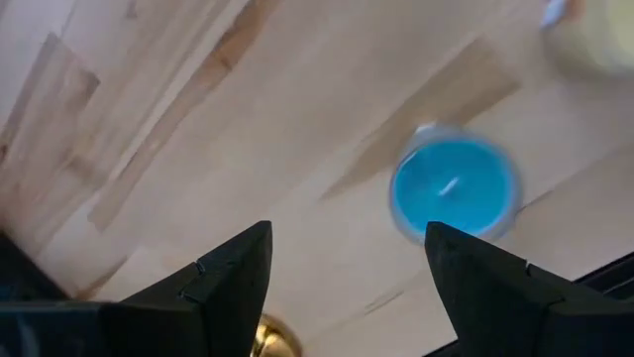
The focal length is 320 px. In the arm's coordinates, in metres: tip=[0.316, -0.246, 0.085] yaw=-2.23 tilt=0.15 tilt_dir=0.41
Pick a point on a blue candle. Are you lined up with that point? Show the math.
Blue candle: pixel (454, 181)
Going straight down, the gripper lands at: (356, 177)
Offset right in the picture ≈ 0.043 m
Offset up in the picture ≈ 0.010 m
Picture right, in the arm's axes = (cos(yaw), sin(yaw)) = (cos(-2.23), sin(-2.23)) = (-0.612, -0.790)
Picture up, in the arm's axes = (-sin(yaw), cos(yaw)) = (0.790, -0.612)
Move = offset right × picture right + offset up × picture up = 0.043 × (-0.612, -0.790) + 0.010 × (0.790, -0.612) = (-0.018, -0.040) m
Goal = tip + move = (0.316, -0.246) + (-0.018, -0.040) = (0.298, -0.286) m
Distance to move = √((-0.018)² + (-0.040)²) = 0.044 m
Lined up (within 0.02 m)? 0.044 ≥ 0.02, so no
